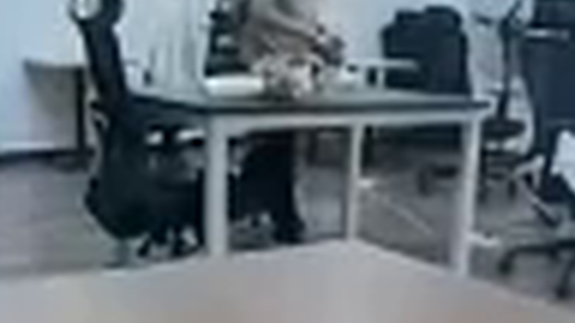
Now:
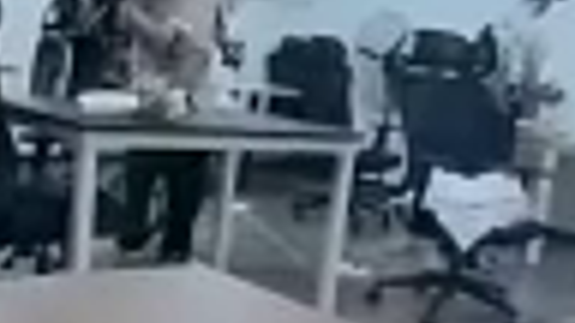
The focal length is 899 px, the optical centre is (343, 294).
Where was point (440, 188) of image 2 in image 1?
[569, 152]
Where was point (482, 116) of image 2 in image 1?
out of view
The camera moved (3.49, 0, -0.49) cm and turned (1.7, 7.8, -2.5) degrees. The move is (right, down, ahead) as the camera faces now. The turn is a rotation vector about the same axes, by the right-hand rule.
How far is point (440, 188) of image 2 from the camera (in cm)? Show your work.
Same point in image 1: (569, 152)
Lens distortion: small
With the camera's turn undone = (569, 152) rotated by (-1.7, -7.8, 2.5) degrees = (447, 189)
Shift in x = 447 - 440 = 7 px, too small to triangulate
Depth by eye ≈ 367.9 cm
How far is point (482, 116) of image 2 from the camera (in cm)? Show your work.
Same point in image 1: out of view, so can't triangulate
Depth by eye ≈ 380.7 cm
